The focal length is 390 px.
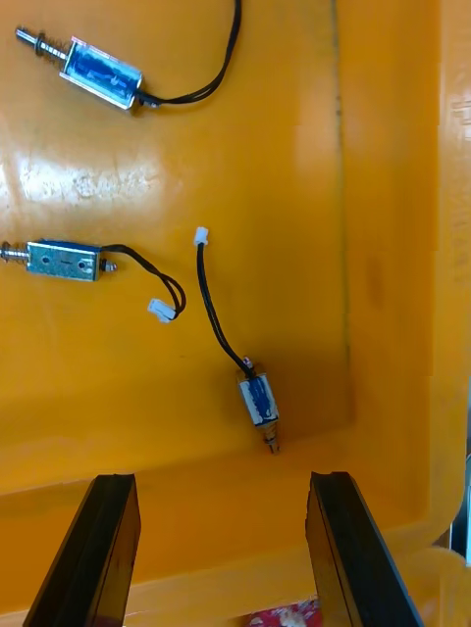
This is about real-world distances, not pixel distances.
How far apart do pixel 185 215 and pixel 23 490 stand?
0.565ft

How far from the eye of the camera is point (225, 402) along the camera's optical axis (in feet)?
0.692

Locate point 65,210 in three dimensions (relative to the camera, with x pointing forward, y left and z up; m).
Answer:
(0.175, 0.073, 0.043)

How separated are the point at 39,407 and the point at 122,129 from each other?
143mm

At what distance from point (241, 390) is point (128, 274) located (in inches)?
3.21

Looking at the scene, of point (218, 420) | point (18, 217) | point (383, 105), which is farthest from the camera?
point (218, 420)

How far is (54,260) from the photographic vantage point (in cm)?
16.6

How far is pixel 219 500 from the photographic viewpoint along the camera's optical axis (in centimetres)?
19.1

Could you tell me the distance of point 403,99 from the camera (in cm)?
13.7

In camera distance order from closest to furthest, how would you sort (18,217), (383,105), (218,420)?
(383,105) < (18,217) < (218,420)

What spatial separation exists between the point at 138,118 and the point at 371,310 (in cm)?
13.9

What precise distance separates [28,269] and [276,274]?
0.378 feet

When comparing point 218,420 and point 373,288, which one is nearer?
point 373,288

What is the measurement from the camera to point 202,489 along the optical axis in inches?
7.88

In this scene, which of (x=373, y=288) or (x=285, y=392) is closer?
(x=373, y=288)

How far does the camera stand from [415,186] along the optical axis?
138mm

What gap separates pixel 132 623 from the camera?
158 mm

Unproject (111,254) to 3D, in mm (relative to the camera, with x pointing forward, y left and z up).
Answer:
(183, 54, 24)

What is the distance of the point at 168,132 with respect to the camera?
0.173 metres

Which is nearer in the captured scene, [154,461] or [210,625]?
[210,625]

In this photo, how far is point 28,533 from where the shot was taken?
185 millimetres

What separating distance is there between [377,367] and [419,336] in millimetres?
43

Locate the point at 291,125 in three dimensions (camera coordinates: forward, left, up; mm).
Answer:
(179, -31, 83)
